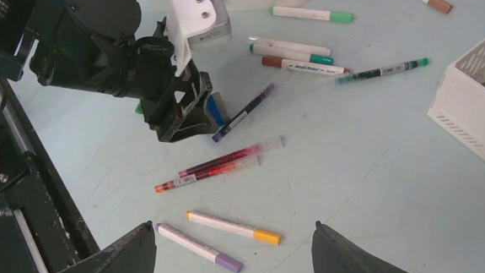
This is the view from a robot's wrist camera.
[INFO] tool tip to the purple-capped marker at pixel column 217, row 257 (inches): 11
